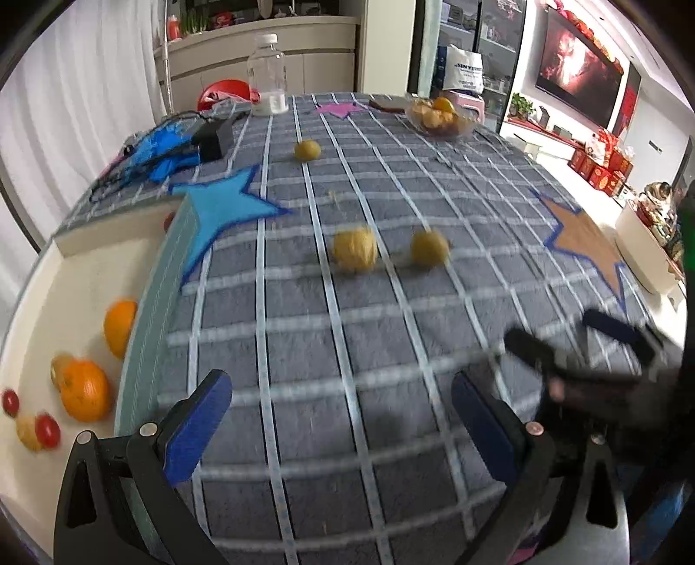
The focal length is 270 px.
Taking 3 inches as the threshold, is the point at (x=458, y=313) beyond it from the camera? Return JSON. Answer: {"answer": true}
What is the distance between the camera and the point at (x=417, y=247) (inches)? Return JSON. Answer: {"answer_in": 6.6}
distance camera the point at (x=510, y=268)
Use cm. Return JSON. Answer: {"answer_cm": 18.1}
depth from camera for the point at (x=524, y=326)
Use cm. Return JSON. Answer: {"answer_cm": 15.1}
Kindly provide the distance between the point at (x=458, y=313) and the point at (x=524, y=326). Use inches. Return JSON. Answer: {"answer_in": 2.1}
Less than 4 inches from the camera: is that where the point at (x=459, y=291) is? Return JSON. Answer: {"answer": false}
